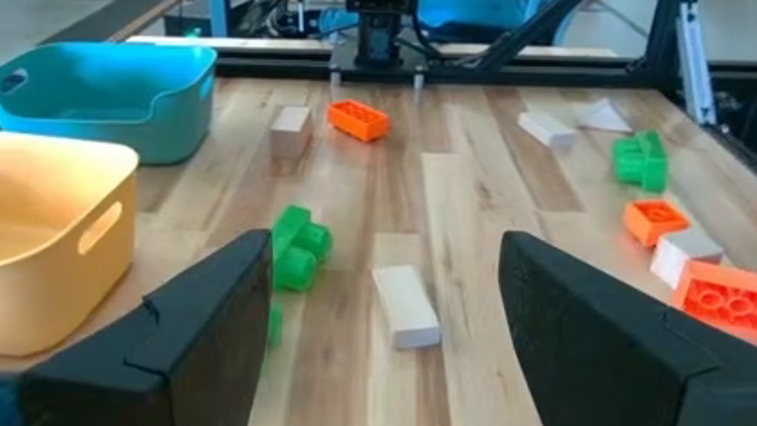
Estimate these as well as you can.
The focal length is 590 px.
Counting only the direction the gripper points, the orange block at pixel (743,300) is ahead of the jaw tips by 21 cm.
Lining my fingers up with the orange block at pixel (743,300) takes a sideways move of 24 cm to the right.
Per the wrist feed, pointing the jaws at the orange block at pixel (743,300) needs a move down.
